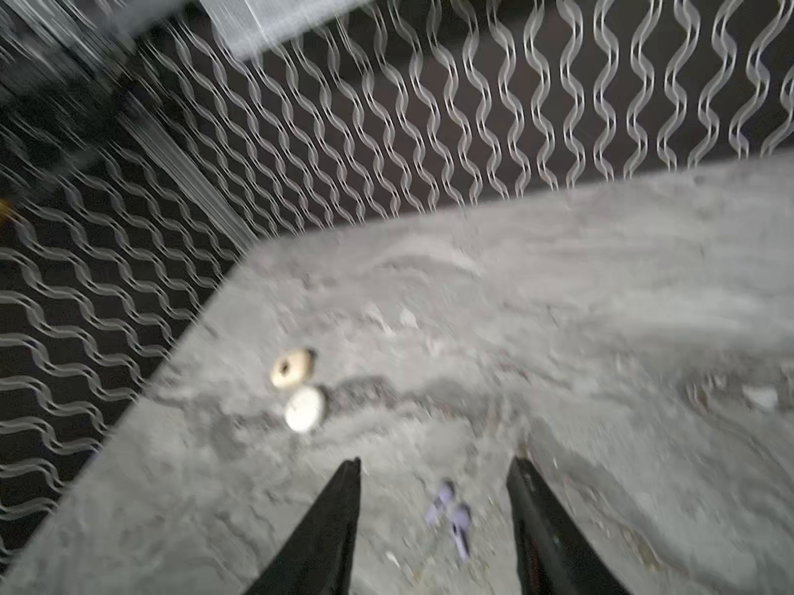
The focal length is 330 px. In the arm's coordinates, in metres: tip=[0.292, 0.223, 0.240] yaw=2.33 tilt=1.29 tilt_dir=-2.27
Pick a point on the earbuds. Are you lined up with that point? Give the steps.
Earbuds: pixel (462, 518)
Spot straight below the gripper: (538, 585)
Error right in the image ≈ -0.054 m
Error up in the image ≈ 0.045 m
Image right, in the arm's axes = (cos(yaw), sin(yaw)) = (cos(2.33), sin(2.33)) = (-0.688, 0.725)
Image up, in the arm's axes = (-sin(yaw), cos(yaw)) = (-0.725, -0.688)
Move = error right * image right + error up * image up = -0.054 * (-0.688, 0.725) + 0.045 * (-0.725, -0.688) = (0.005, -0.070) m
Goal = tip + move = (0.292, 0.223) + (0.005, -0.070) = (0.297, 0.153) m
Length of the move = sqrt(0.005^2 + (-0.070)^2) = 0.070 m
Lined up (within 0.02 m)? 0.070 >= 0.02, so no
